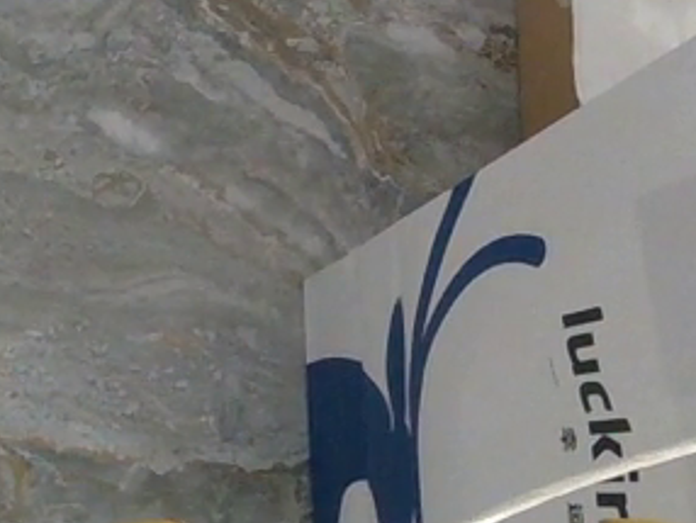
Along the viewing direction, how far away is pixel (512, 132)? Use a full sentence. The camera depth at pixel (512, 132) is 490 mm.
Please give distance of pixel (144, 458) from pixel (492, 407). Use a full sentence. The distance from pixel (144, 458) to pixel (492, 407) is 185 mm.
How much depth separates pixel (492, 407) from pixel (30, 259)? Use a full sentence. In this image, pixel (30, 259) is behind pixel (492, 407) by roughly 133 mm.
For the log: distance between pixel (587, 81) and pixel (239, 69)? Use a full sentence. The segment joining pixel (587, 81) and pixel (239, 69) has a length of 173 mm.
Length of the straight line joining pixel (229, 81) and pixel (512, 132)? Use a full sentence. The estimated distance from pixel (512, 132) to pixel (229, 81) is 149 mm.
